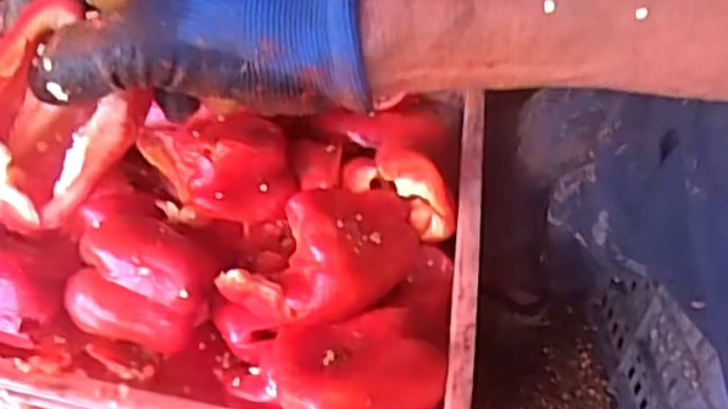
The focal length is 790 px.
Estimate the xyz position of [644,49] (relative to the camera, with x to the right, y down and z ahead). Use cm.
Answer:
(11.5, -6.3, 32.0)

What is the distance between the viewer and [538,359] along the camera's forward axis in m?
0.830

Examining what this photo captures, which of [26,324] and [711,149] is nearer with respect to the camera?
[711,149]

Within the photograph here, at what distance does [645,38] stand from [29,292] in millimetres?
391

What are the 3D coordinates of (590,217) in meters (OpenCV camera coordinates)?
(0.156, 0.009, 0.540)

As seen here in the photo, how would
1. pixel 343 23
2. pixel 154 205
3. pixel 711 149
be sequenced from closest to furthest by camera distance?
pixel 343 23 → pixel 711 149 → pixel 154 205

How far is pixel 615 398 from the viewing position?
795 mm

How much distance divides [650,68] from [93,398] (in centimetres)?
37.3

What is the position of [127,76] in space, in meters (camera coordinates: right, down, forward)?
(-0.089, -0.048, 0.298)

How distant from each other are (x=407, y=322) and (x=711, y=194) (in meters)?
0.206

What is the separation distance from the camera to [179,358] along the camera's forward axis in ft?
1.682

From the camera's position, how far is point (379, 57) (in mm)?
308

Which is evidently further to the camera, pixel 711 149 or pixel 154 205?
pixel 154 205

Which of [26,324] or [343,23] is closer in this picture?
[343,23]

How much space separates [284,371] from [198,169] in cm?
16.2

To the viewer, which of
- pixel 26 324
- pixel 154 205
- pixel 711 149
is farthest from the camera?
pixel 154 205

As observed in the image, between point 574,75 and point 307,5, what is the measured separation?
117mm

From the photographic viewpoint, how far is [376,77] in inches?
12.58

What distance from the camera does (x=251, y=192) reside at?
0.569m

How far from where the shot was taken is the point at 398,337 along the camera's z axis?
499 millimetres

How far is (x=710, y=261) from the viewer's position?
42.6 centimetres

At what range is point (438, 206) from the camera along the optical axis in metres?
0.577

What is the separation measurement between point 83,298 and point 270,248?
135mm
